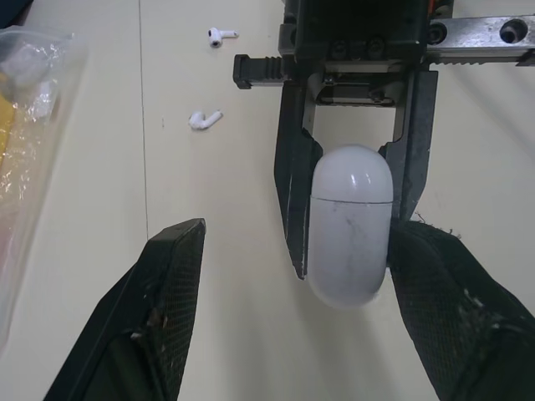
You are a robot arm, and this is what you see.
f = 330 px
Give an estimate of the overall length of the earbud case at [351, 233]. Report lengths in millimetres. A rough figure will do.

45 millimeters

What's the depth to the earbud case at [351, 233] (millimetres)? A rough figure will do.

87 millimeters

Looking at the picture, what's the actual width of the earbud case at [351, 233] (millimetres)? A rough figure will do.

22 millimeters

